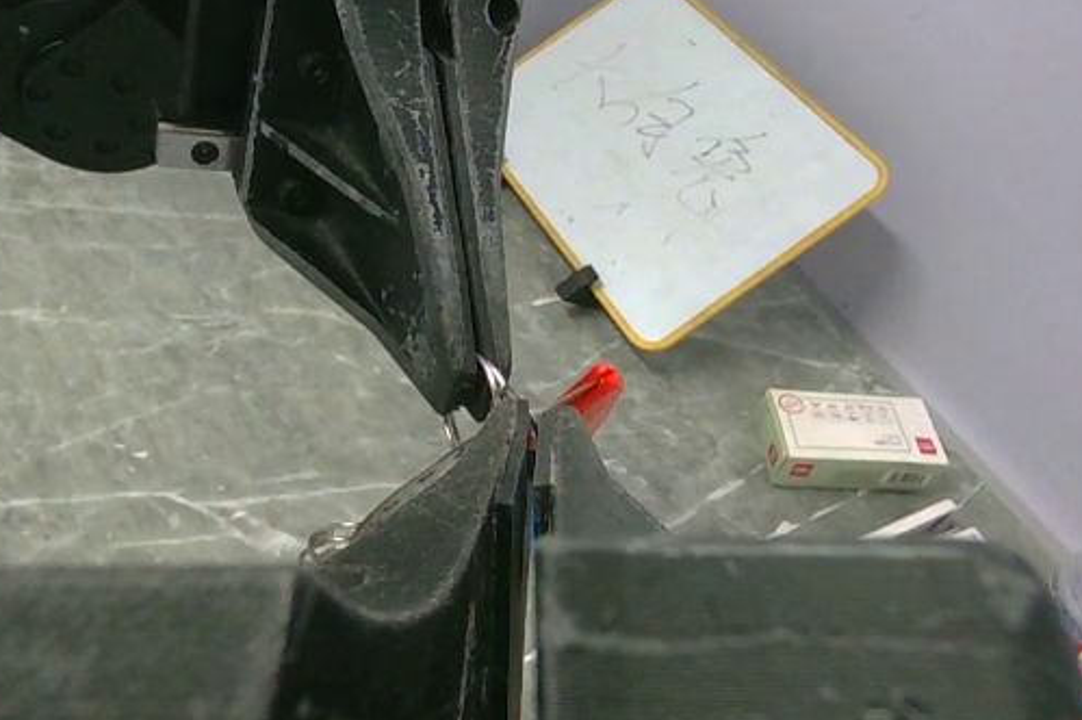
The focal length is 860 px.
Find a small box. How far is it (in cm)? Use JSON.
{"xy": [825, 441], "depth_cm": 53.7}
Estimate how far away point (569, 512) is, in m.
0.092
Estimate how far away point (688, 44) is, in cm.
67.9
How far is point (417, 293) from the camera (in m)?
0.165
